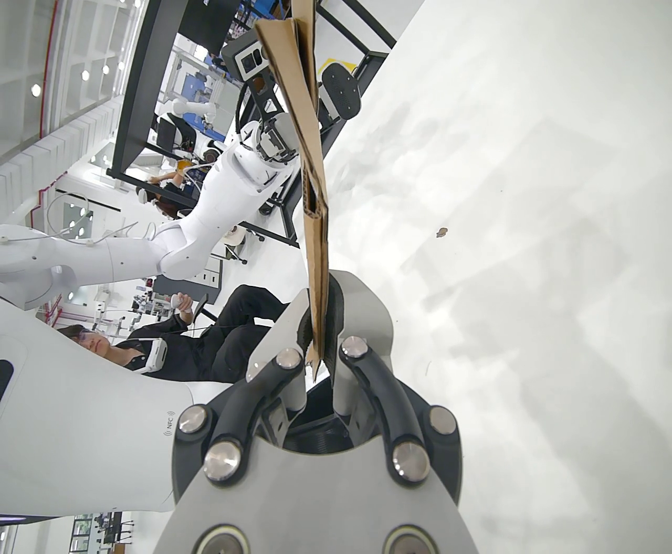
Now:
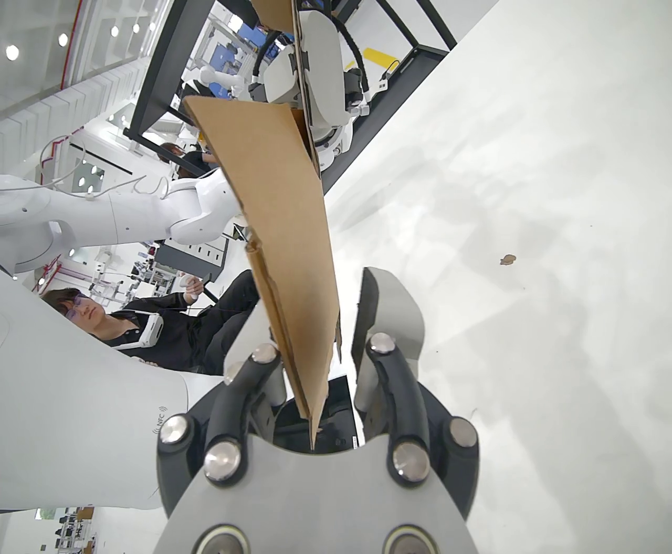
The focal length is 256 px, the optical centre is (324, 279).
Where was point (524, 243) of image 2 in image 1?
[455, 215]
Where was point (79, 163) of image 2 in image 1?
[67, 207]
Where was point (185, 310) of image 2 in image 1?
[186, 332]
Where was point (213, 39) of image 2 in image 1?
[181, 70]
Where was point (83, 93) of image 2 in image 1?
[62, 139]
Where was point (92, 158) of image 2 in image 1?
[79, 200]
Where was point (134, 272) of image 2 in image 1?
[135, 306]
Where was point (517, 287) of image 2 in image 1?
[452, 253]
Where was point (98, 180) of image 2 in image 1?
[88, 221]
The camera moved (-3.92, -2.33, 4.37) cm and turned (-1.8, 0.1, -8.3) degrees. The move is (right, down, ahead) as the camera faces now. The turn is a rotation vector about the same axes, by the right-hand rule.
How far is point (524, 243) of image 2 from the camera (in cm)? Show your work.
In image 1: (455, 215)
Lens distortion: too large to triangulate
Depth by eye ~ 24.1 cm
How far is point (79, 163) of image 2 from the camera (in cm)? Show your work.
In image 1: (67, 207)
Lens distortion: too large to triangulate
Depth by eye ~ 381.0 cm
